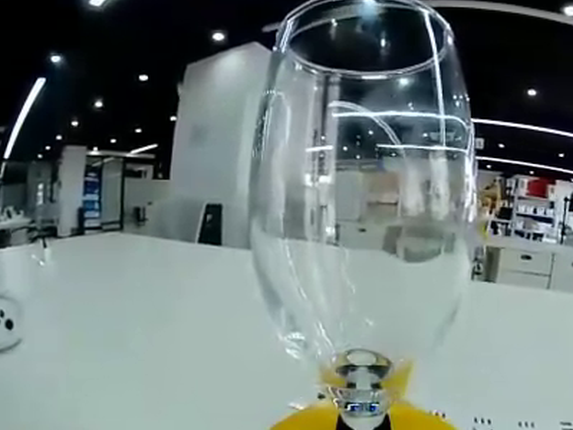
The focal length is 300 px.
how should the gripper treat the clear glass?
grip gently, it may be fragile
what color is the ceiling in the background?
black
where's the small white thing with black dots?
It's on the white table, at the left edge of the view.
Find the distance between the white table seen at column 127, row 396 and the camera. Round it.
24 centimeters
